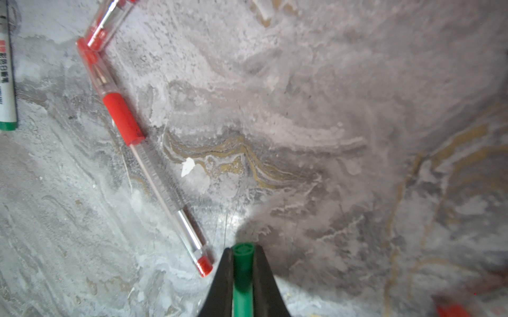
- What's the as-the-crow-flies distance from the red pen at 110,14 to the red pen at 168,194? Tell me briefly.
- It comes to 3.8 inches.
